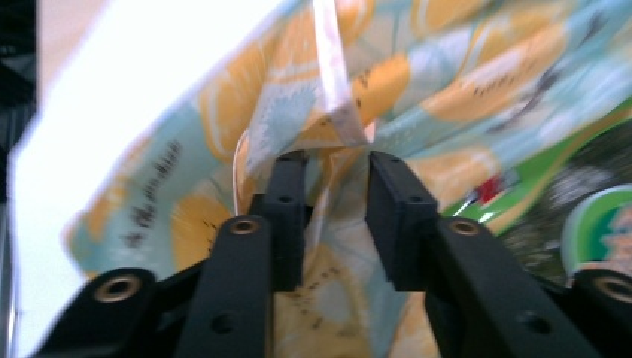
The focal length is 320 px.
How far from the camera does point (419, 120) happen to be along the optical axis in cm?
9.8

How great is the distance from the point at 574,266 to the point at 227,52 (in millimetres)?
172

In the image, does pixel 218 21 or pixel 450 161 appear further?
pixel 218 21

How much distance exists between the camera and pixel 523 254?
0.10 meters

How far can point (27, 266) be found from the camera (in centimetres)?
13.9

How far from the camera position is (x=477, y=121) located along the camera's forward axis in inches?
3.91

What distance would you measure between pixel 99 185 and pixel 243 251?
12.3 centimetres

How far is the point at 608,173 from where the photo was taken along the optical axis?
106 mm

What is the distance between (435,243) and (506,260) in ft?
0.04

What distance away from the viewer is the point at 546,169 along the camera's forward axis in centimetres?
9.6

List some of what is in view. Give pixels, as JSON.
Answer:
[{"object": "cloth", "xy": [339, 112]}]

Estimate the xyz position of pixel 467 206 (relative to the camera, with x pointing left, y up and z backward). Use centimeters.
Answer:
(-4.4, -0.8, -9.5)

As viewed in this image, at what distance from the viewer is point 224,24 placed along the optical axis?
0.589 feet

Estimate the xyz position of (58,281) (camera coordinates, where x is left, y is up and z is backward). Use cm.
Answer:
(10.8, -4.3, -13.4)

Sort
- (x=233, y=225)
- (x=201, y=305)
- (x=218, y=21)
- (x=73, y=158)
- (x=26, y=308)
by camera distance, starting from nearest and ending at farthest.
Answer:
(x=201, y=305) → (x=233, y=225) → (x=26, y=308) → (x=73, y=158) → (x=218, y=21)

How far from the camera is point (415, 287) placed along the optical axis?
78mm

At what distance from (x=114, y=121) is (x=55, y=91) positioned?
0.05 metres

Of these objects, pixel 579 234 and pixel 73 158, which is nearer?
pixel 579 234
